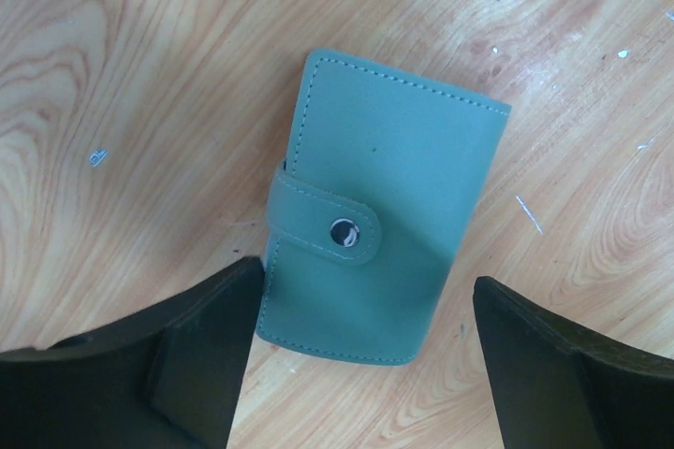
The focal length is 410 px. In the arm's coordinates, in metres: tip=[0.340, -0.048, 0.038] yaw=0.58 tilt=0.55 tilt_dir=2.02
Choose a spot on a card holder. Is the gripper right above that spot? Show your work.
Card holder: at (378, 181)
Spot straight below the gripper: (368, 278)
Offset right in the picture: about 0.003 m
Offset up in the picture: about 0.039 m
Picture right, in the arm's axes = (cos(yaw), sin(yaw)) = (cos(0.58), sin(0.58)) = (0.836, 0.548)
Picture up, in the arm's axes = (-sin(yaw), cos(yaw)) = (-0.548, 0.836)
Move = offset right * picture right + offset up * picture up = 0.003 * (0.836, 0.548) + 0.039 * (-0.548, 0.836) = (-0.019, 0.034) m
Target = tip + move = (0.340, -0.048) + (-0.019, 0.034) = (0.321, -0.014) m
Length of the move = sqrt((-0.019)^2 + 0.034^2) = 0.039 m
Lined up (within 0.02 m)? 0.039 >= 0.02, so no
